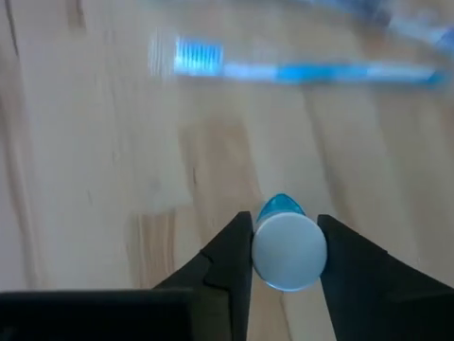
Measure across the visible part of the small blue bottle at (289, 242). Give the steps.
Real span ≈ 2.1 cm
Edges: (258, 274), (311, 221)
Apparent span = √((311 - 258)² + (274 - 221)²) = 75 px
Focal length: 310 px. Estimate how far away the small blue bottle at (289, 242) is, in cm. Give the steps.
Distance from the camera = focal length · real span / apparent span = 310 · 2.1 / 75 = 8.7 cm
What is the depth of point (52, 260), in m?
0.175
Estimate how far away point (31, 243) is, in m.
0.176
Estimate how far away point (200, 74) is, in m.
0.198
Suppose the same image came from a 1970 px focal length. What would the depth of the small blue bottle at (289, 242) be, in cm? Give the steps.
Distance from the camera = focal length · real span / apparent span = 1970 · 2.1 / 75 = 55.2 cm
